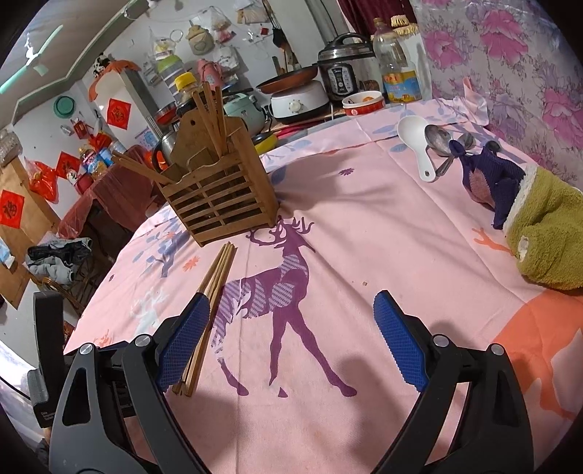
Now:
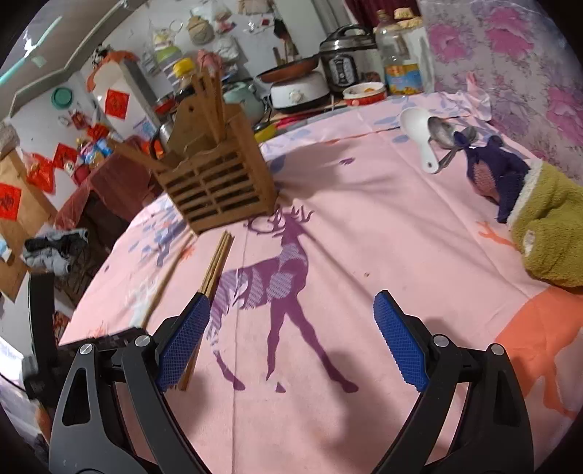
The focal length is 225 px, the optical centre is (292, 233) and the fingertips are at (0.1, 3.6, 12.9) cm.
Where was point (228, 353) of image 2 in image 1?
[232, 360]
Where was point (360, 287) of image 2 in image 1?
[358, 296]
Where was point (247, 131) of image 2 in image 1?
[248, 145]
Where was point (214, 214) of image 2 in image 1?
[217, 226]
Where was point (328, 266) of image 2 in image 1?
[328, 276]
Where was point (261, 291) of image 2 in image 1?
[263, 301]
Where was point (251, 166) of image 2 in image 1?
[252, 180]
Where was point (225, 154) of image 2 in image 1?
[227, 168]
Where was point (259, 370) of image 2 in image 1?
[262, 377]
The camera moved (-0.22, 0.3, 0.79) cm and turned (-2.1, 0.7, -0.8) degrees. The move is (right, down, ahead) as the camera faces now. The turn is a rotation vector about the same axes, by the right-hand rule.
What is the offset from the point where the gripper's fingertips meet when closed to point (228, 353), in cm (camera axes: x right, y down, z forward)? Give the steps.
Same point in image 1: (232, 360)
Lens distortion: too large to triangulate
Depth by eye ≈ 16.8 cm
Right of the camera ≈ -5.5 cm
Down from the camera ≈ 10.3 cm
From the fingertips = (right, down, depth) − fingertips = (-5.5, 10.3, 16.8) − (0.1, 3.6, 12.9) = (-5.6, 6.7, 3.9) cm
Would closing now pinch that exact spot? no
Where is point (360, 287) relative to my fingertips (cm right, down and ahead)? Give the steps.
Same point in image 1: (358, 296)
Lens distortion: small
Without the rotation = (358, 296) rotated by (2.1, -0.7, 0.8) degrees = (354, 288)
Parallax in x = 354 − 360 = -6 px, too small to triangulate
Depth by eye ≈ 16.9 cm
Right of the camera ≈ 5.4 cm
Down from the camera ≈ 4.3 cm
From the fingertips = (right, down, depth) − fingertips = (5.4, 4.3, 16.9) − (0.1, 3.6, 12.9) = (5.3, 0.7, 4.0) cm
Would closing now pinch that exact spot? no
